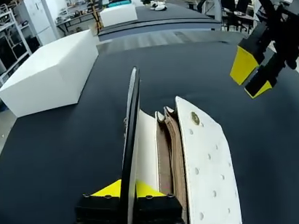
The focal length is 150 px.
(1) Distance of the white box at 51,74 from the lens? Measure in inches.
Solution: Approximately 14.4 inches.
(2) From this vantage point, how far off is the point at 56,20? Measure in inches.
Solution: 153.5 inches.
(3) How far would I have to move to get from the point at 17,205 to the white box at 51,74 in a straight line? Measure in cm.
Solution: Best guess: 36.8 centimeters.
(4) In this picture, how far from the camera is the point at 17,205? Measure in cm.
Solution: The point at 17,205 sits about 21.2 centimeters away.
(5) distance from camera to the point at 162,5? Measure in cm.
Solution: 164.3 centimeters from the camera.
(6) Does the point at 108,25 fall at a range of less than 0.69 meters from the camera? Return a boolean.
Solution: False
